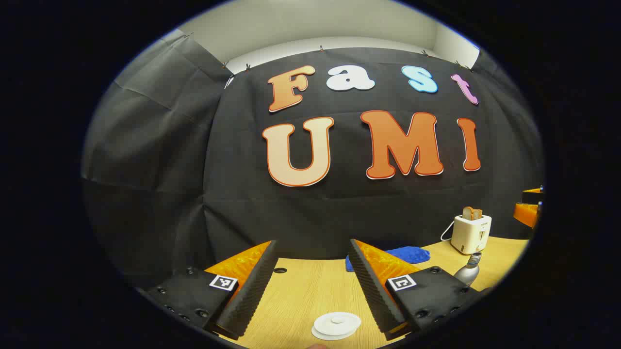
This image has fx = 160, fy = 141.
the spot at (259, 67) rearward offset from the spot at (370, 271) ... 69.5cm
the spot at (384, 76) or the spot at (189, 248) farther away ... The spot at (384, 76)
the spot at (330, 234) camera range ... 60.3cm
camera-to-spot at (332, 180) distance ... 59.9cm
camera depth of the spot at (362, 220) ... 57.1cm
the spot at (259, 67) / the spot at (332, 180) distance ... 99.9cm
